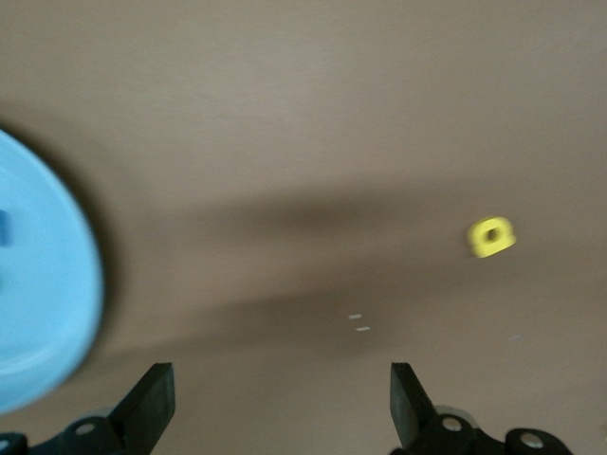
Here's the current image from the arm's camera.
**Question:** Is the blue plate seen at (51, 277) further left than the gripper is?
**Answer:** yep

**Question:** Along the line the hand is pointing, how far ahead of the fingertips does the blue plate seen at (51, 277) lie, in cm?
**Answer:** 7.4

